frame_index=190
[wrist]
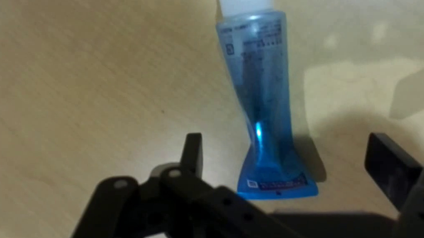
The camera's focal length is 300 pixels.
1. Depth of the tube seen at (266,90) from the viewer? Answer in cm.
Approx. 17.4 centimeters.
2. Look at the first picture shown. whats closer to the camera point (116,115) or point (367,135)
Point (367,135).
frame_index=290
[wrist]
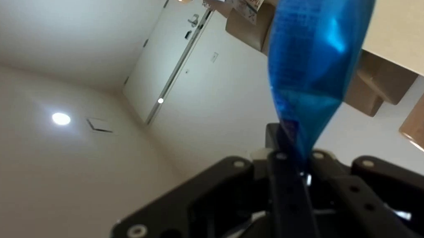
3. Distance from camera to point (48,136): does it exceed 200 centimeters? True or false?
True.
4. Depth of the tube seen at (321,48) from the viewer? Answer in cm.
Approx. 13.0 centimeters.
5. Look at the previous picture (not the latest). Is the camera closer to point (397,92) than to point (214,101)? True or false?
True.
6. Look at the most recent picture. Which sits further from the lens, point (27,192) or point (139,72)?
Point (139,72).
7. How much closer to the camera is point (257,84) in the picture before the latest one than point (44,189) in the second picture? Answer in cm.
234.1 centimeters.
